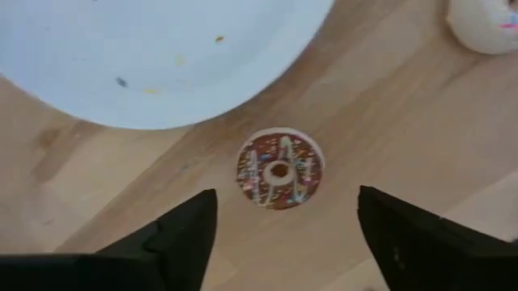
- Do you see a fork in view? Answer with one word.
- No
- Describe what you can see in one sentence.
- A small brown donut with light drizzle sits on a wooden surface near a large white plate with a few crumbs, with part of a pale round item at the upper right and two dark gripper fingers at the bottom.
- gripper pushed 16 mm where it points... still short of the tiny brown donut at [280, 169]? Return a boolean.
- True
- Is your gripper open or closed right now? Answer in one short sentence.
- My gripper is open.
